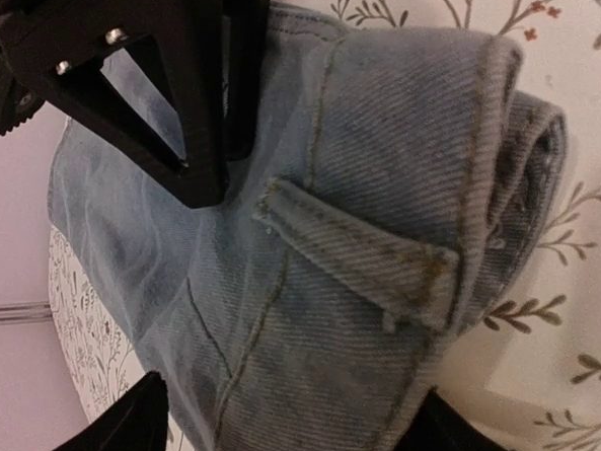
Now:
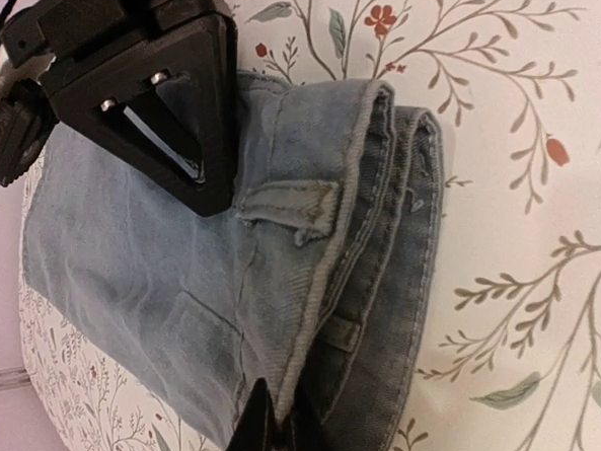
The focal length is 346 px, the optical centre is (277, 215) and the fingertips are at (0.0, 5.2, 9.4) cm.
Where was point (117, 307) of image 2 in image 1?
[120, 278]
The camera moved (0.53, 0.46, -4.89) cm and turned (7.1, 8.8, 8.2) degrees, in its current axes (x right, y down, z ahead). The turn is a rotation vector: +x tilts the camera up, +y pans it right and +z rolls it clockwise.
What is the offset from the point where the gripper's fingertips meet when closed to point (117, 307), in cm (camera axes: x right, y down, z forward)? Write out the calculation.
Match in image 1: (120, 278)
Lens distortion: too large to triangulate
Estimated depth ≈ 22.1 cm
Right of the camera ≈ -11.4 cm
Down from the camera ≈ 6.5 cm
From the fingertips = (right, down, depth) - fingertips = (-11.4, 6.5, 22.1) - (0.0, 5.2, 9.4) = (-11.4, 1.3, 12.7) cm
Between the fingers? no
